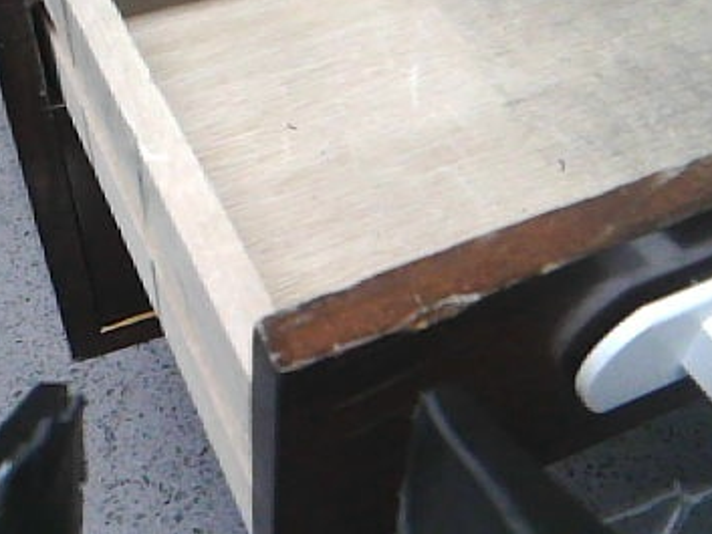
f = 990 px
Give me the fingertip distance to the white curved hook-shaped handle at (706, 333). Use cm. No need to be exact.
~9 cm

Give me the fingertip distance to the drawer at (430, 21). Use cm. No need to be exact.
~20 cm

